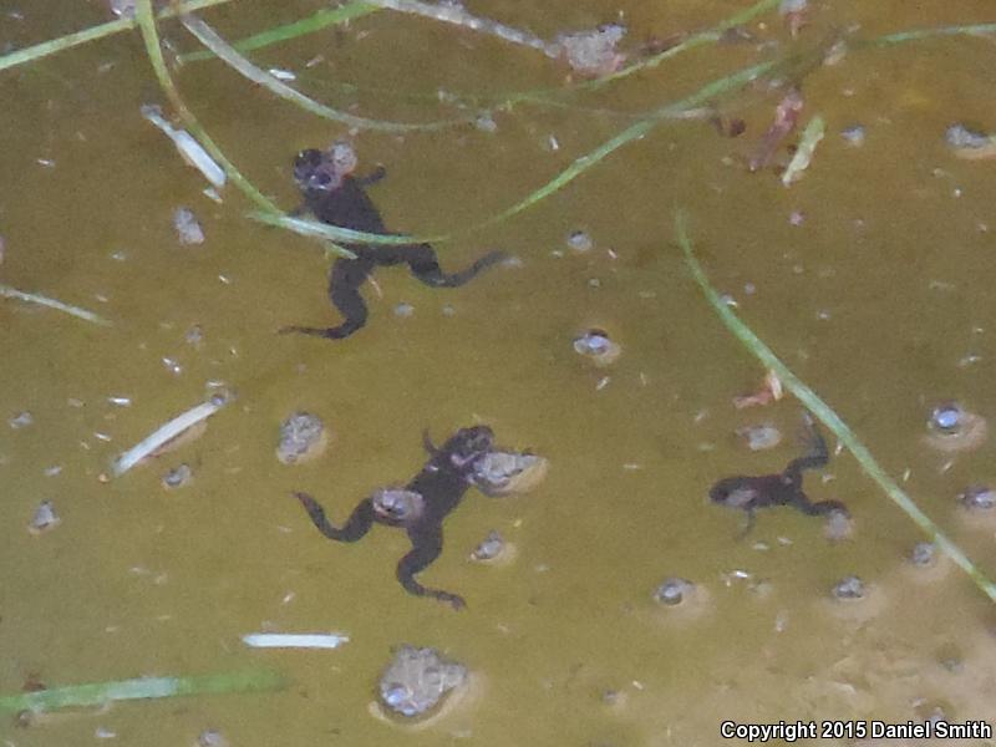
How far back from the lens is the dark silhouette of frog at (362, 216) in inches? Answer in JSON. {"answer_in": 14}
Estimate how far from the lens the green grass blade at (635, 135) is. Use inches. Answer in JSON. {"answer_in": 14}
I'm wondering how far the spot at pixel (277, 640) is from the green grass blade at (635, 135). Use inches. Answer in JSON. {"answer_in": 5}
distance from the dark silhouette of frog at (362, 216) to the spot at pixel (655, 601) in inches? Answer in JSON. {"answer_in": 4}
